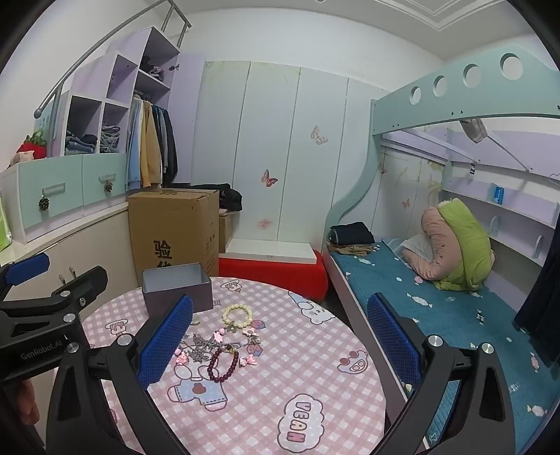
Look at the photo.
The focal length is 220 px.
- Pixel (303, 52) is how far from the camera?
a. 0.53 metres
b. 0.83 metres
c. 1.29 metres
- c
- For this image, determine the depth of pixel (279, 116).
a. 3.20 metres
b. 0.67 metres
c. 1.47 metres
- c
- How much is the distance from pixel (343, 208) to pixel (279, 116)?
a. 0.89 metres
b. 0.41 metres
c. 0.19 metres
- a
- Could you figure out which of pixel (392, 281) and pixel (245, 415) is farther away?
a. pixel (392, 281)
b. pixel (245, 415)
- a
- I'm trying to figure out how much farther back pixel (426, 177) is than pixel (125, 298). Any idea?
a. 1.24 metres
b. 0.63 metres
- a
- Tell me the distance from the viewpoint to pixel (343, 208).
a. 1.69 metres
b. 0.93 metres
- a
